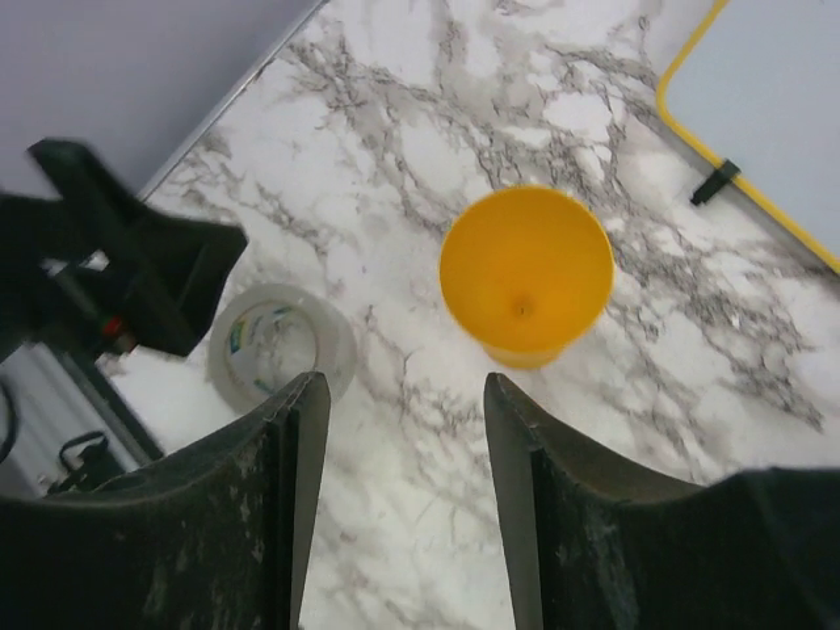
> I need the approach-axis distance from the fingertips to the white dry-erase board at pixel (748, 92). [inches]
9.8
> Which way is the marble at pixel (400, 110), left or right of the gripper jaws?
left
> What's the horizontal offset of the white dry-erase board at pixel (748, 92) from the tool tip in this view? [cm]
right: 22.3
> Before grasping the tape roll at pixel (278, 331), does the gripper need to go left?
yes
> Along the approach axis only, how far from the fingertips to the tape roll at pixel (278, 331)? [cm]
19.9
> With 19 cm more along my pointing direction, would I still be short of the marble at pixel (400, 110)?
yes
